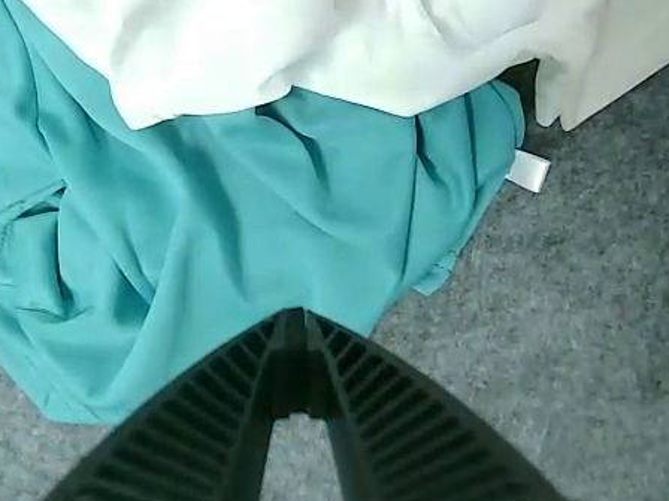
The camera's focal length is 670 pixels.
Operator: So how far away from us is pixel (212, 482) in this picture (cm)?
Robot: 8.9 cm.
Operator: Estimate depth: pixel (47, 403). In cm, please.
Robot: 27.2 cm.
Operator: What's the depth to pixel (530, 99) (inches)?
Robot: 8.9 in.
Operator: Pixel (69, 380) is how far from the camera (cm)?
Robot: 26.2 cm.
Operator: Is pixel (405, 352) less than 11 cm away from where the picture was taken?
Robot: No.
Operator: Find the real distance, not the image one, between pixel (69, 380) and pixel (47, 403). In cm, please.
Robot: 1.9 cm.
